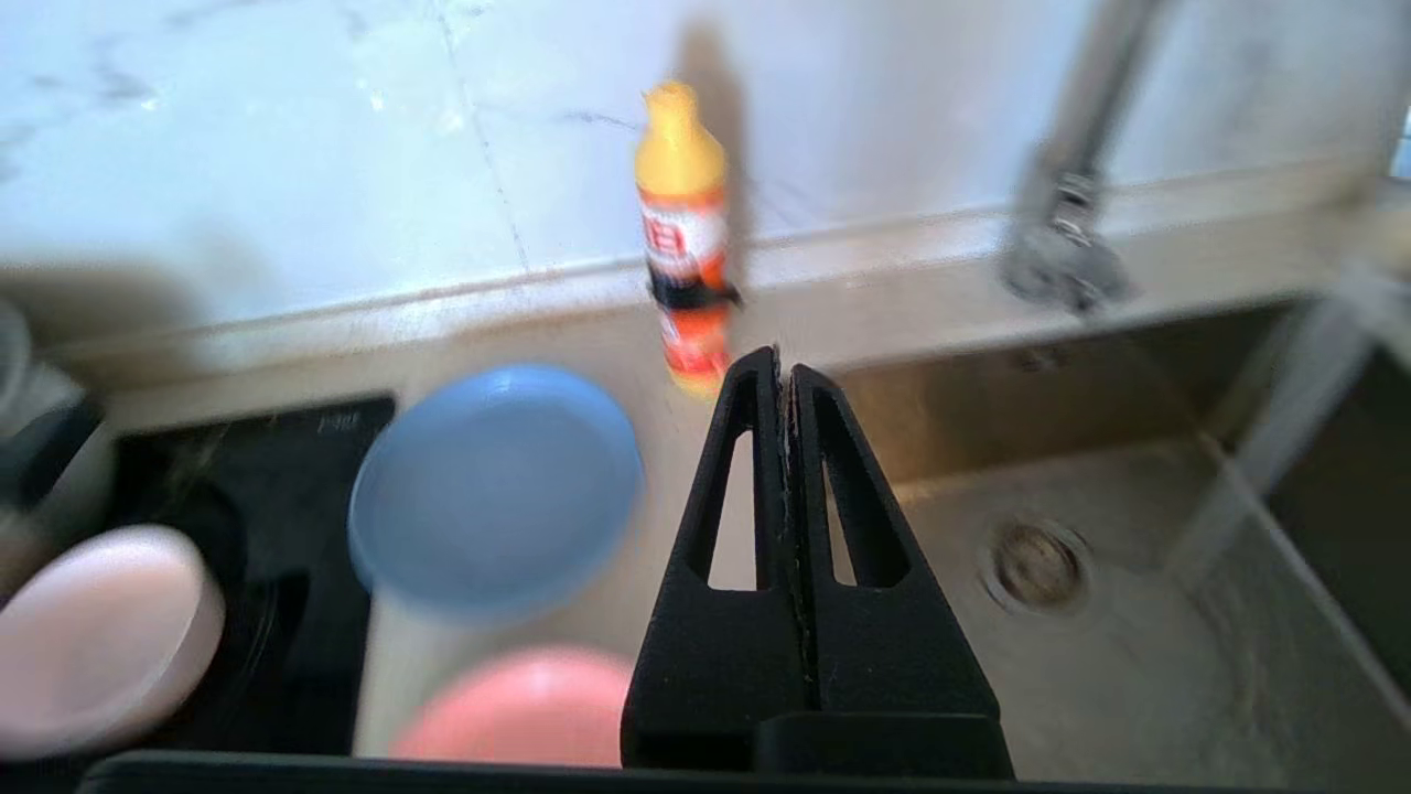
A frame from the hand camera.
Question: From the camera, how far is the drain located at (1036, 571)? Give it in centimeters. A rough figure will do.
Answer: 72 cm or so.

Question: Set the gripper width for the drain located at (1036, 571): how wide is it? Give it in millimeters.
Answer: About 94 mm.

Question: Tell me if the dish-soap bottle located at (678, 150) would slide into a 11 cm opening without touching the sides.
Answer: Yes

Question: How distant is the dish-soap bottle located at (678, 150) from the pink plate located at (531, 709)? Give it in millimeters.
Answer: I'd say 345 mm.

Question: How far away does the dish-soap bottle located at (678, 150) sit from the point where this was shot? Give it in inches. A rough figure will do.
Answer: About 17 in from the camera.

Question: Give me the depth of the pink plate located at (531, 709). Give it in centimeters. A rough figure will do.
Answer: It's roughly 43 cm from the lens.

